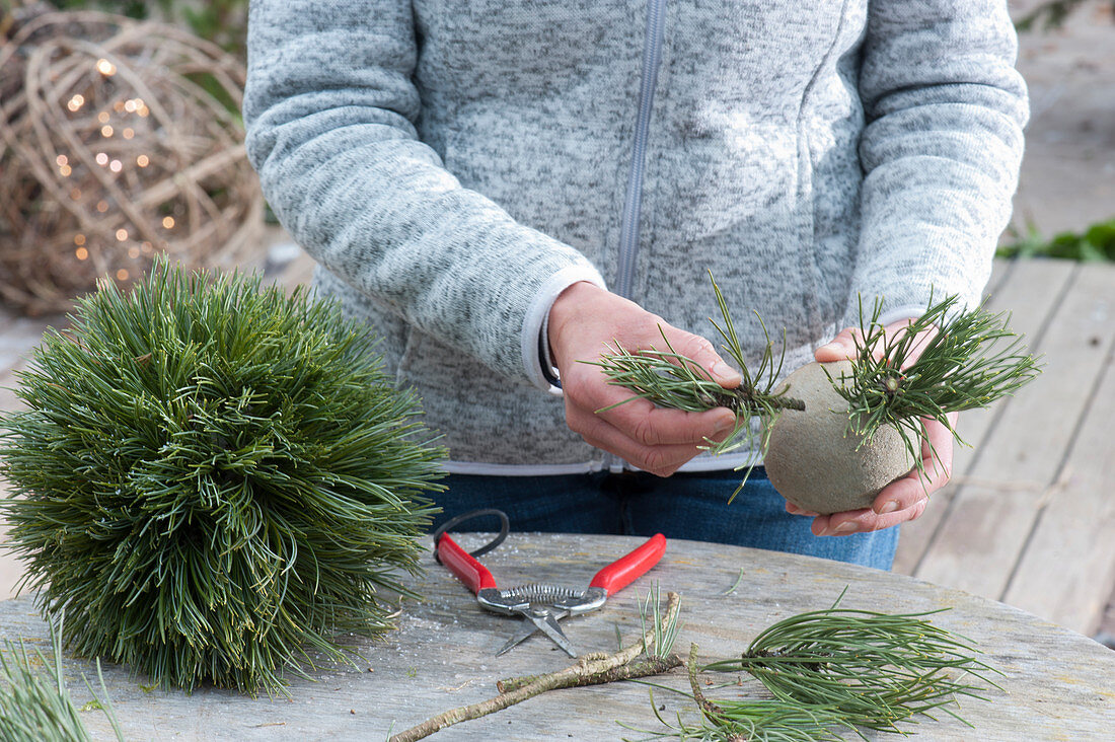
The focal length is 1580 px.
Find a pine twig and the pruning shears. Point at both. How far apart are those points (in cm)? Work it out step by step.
Pine twig: pixel (570, 675), depth ≈ 95.0 cm
Pruning shears: pixel (543, 594), depth ≈ 103.4 cm
Gap in the image plane ≈ 4.1 cm
Depth gap = 103.4 − 95.0 = 8.4 cm
Straight-line distance = √(gap in the image plane² + depth gap²) = √(4.1² + 8.4²) = 9.3 cm
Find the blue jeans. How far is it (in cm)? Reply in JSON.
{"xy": [657, 510], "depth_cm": 123.5}
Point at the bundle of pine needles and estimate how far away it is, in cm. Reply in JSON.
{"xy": [837, 677], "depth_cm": 92.5}
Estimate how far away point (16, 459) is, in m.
0.925
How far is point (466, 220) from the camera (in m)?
1.046
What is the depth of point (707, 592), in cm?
105.4
